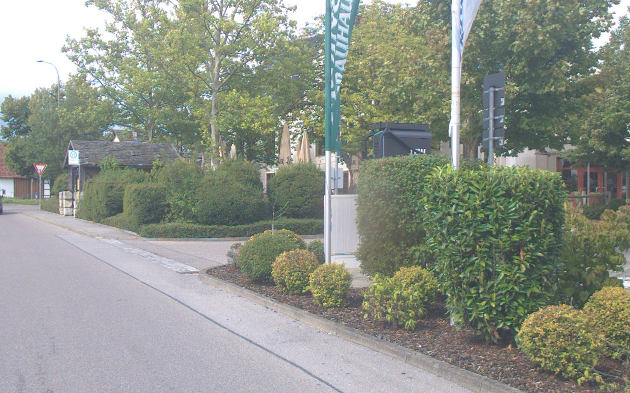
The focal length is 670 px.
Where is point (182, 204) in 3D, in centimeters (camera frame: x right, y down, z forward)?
(-413, 23, 2080)

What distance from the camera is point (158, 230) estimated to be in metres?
20.9

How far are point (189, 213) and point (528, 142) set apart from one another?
10771mm

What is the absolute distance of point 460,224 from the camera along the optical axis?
5.88 meters

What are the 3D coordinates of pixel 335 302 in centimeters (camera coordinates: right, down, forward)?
(24, 123, 823)

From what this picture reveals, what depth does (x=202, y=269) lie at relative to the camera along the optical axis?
13.5m

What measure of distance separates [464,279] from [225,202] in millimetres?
15236

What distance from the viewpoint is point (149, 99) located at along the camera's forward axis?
1653 inches

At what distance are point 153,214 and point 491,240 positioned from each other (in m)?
17.1

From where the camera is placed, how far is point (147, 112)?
40.8 meters

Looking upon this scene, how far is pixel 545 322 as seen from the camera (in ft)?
16.9

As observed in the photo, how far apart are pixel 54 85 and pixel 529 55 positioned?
55.8m

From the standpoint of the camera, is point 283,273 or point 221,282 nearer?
point 283,273

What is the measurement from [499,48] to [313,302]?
9.72 meters

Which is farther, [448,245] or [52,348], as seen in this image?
[52,348]

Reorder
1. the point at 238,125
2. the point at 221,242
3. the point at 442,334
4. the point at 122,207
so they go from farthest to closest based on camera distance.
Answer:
the point at 238,125 → the point at 122,207 → the point at 221,242 → the point at 442,334

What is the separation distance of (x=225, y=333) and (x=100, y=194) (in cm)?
2078

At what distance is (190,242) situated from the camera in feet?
65.2

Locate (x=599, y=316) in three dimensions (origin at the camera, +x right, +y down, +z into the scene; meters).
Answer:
(2.15, 0.87, 5.17)

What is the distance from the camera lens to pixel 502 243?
569cm

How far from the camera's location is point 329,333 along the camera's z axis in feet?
24.2

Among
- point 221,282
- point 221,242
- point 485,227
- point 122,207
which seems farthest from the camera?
point 122,207

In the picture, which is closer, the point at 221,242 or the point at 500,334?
the point at 500,334
